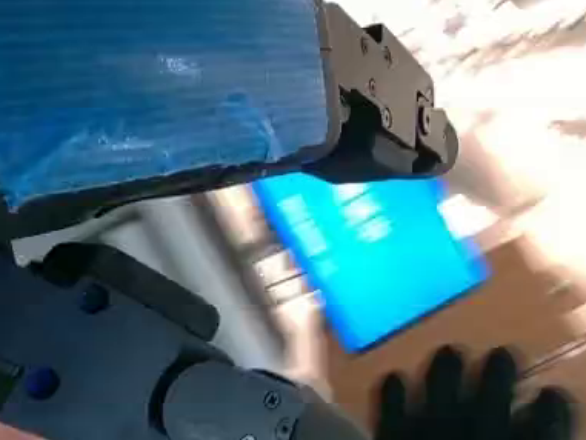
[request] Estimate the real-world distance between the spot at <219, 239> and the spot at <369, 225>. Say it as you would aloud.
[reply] one foot
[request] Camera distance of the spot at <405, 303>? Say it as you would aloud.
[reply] four feet
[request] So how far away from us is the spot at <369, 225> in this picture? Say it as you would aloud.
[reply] four feet
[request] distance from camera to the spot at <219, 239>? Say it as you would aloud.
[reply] four feet
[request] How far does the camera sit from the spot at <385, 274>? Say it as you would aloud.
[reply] four feet
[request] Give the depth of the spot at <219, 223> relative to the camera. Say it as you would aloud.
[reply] four feet
